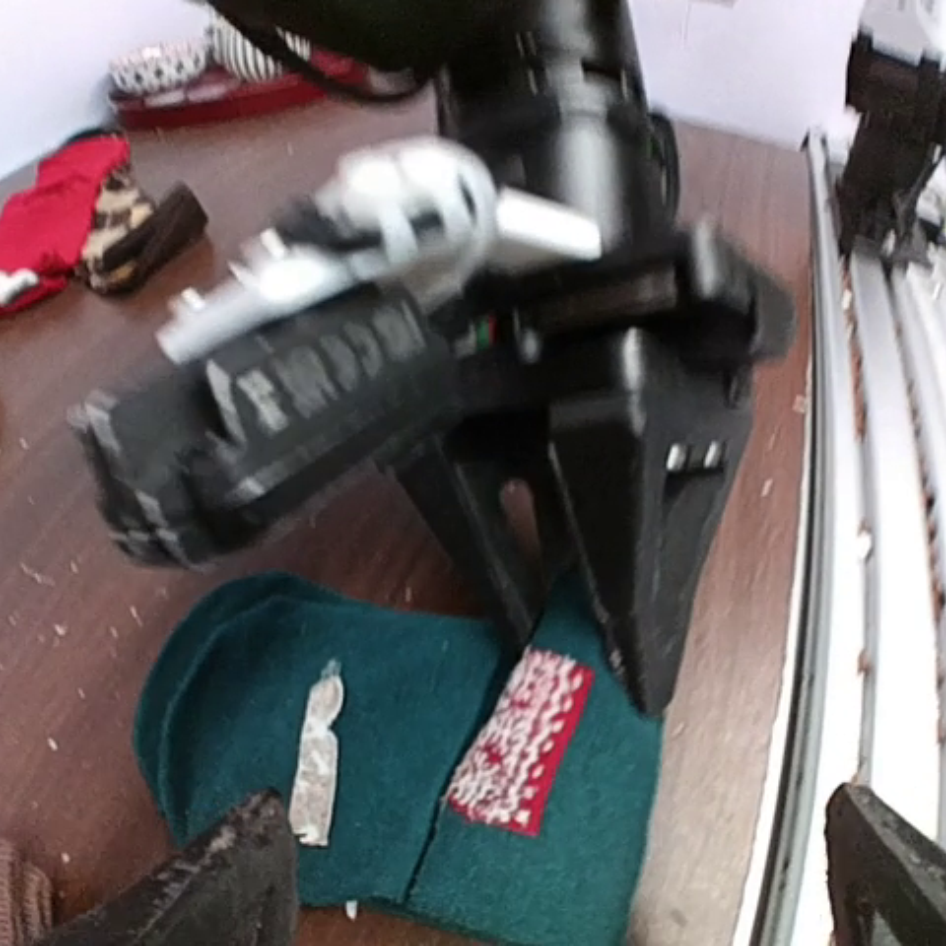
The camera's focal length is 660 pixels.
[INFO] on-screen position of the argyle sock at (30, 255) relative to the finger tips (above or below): above
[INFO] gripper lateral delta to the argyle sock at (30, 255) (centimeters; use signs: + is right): -30.4
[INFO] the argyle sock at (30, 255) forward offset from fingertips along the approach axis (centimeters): 24.3
